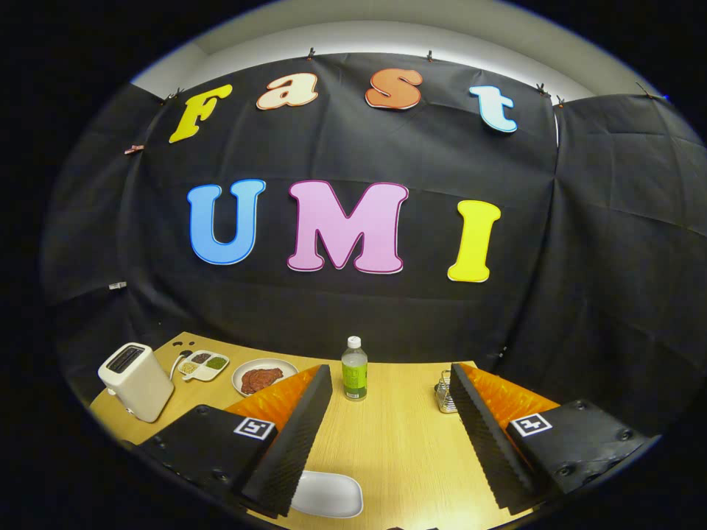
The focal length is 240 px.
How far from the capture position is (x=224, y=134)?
66.6 centimetres

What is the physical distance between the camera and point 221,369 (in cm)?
60.1

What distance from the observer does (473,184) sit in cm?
68.2

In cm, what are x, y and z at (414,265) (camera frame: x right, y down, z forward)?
(19.2, 0.1, 74.1)

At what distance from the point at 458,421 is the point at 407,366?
0.946 ft

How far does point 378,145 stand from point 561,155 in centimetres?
77.3

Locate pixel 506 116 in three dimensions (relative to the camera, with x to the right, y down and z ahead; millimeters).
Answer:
(548, -680, 616)

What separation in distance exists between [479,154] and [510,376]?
1.03 meters

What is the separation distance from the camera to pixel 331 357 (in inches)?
32.05

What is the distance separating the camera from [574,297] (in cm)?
58.1

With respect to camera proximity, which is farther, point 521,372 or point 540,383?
point 521,372

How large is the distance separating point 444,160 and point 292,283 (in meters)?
0.67

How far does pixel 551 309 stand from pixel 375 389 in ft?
2.36

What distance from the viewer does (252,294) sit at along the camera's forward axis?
2.566ft

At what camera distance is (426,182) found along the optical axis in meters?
0.69

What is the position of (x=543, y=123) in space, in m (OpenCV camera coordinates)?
(0.758, -0.724, 0.597)

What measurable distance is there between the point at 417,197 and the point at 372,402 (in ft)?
2.26

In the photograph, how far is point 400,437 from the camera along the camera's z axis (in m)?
0.39

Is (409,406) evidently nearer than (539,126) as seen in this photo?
Yes

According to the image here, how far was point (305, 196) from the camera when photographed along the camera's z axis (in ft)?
2.32
